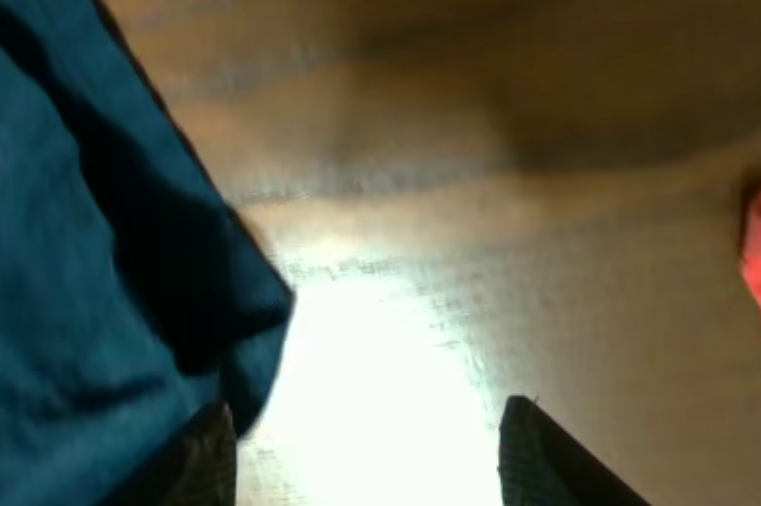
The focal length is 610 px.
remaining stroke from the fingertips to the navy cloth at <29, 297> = 2 inches.
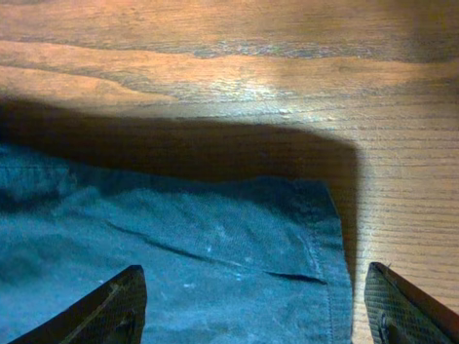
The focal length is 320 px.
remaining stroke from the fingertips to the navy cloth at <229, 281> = 3 inches.
